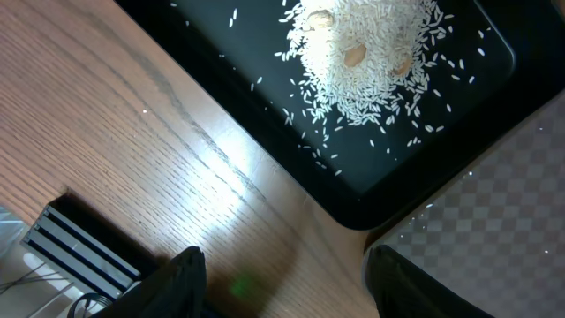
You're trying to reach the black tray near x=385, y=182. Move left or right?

Right for the black tray near x=385, y=182.

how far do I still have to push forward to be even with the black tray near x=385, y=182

13.9 centimetres in the pointing direction.

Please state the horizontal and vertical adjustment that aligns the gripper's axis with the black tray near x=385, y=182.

It's 8.5 centimetres right and 5.2 centimetres down.

